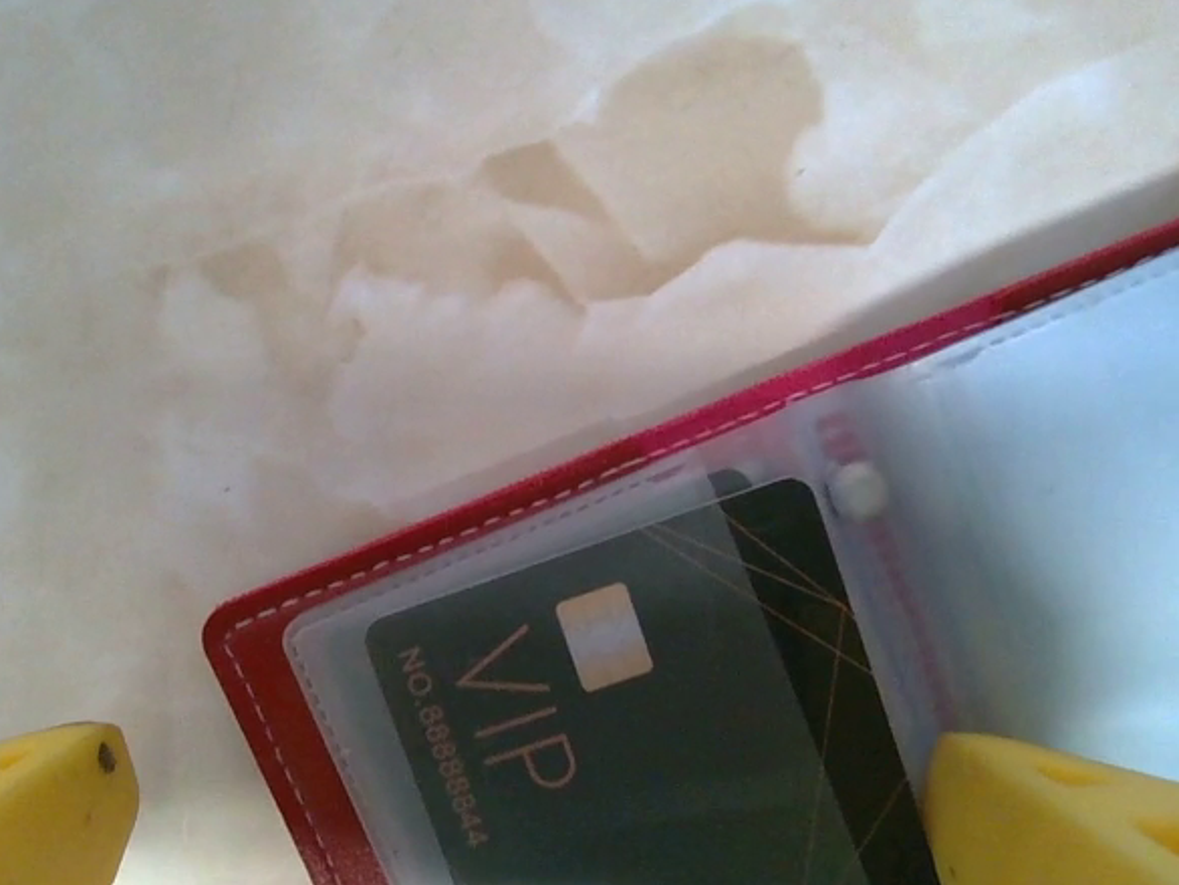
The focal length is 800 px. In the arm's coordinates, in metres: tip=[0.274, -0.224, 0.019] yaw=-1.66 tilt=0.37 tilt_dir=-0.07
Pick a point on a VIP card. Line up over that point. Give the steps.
VIP card: at (635, 779)
Where the gripper would land: (527, 770)
Offset right in the picture ≈ 0.013 m
Offset up in the picture ≈ 0.000 m
Picture right, in the arm's axes = (cos(yaw), sin(yaw)) = (cos(-1.66), sin(-1.66)) = (-0.089, -0.996)
Picture up, in the arm's axes = (-sin(yaw), cos(yaw)) = (0.996, -0.089)
Move = offset right * picture right + offset up * picture up = 0.013 * (-0.089, -0.996) + 0.000 * (0.996, -0.089) = (-0.001, -0.013) m
New position = tip + move = (0.274, -0.224) + (-0.001, -0.013) = (0.273, -0.237) m
Length of the move = sqrt((-0.001)^2 + (-0.013)^2) = 0.013 m
Already lined up (within 0.02 m)? 0.013 < 0.02, so yes
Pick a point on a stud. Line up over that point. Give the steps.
Stud: at (861, 492)
Where the gripper would land: (527, 770)
Offset right in the picture ≈ 0.038 m
Offset up in the picture ≈ 0.034 m
Picture right, in the arm's axes = (cos(yaw), sin(yaw)) = (cos(-1.66), sin(-1.66)) = (-0.089, -0.996)
Picture up, in the arm's axes = (-sin(yaw), cos(yaw)) = (0.996, -0.089)
Move = offset right * picture right + offset up * picture up = 0.038 * (-0.089, -0.996) + 0.034 * (0.996, -0.089) = (0.030, -0.041) m
New position = tip + move = (0.274, -0.224) + (0.030, -0.041) = (0.304, -0.265) m
Length of the move = sqrt(0.030^2 + (-0.041)^2) = 0.051 m
Already lined up (within 0.02 m)? 0.051 >= 0.02, so no
